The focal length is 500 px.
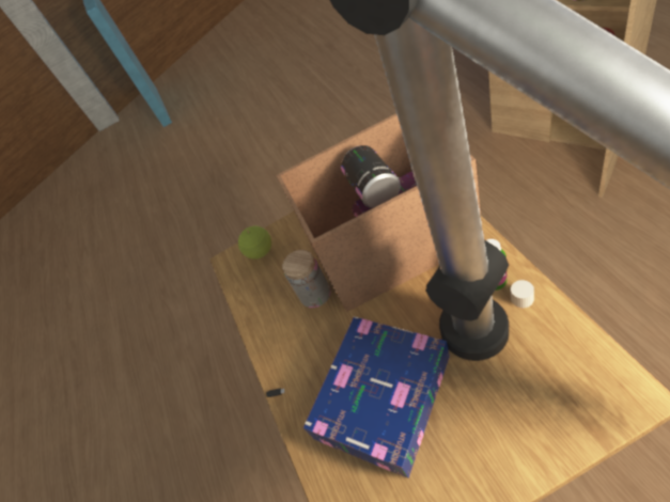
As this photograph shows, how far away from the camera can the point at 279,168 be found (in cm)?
261.7

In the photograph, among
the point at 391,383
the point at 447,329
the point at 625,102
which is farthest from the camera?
the point at 447,329

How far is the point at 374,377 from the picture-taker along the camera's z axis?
2.702 ft

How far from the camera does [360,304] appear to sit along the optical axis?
985 mm

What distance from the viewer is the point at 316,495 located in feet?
2.603

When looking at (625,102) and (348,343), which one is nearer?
(625,102)

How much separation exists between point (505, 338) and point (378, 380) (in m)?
0.220

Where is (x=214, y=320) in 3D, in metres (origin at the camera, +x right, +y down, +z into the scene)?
(-0.512, 0.297, 2.118)

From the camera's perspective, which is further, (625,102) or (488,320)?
(488,320)

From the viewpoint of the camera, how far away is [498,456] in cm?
75.8

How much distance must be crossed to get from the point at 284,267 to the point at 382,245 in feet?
0.622

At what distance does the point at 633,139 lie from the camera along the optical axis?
384 millimetres

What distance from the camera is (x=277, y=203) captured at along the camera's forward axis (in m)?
2.456

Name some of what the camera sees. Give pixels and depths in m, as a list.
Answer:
- cap (522, 294): 0.872 m
- box (379, 394): 0.804 m
- can (370, 176): 0.877 m
- jar (307, 278): 0.936 m

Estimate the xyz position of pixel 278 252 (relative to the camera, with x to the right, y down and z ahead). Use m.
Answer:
(-0.128, 0.004, 1.130)

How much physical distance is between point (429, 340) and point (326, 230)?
0.362 m

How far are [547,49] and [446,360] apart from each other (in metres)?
0.581

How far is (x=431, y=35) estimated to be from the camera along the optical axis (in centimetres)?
44.8
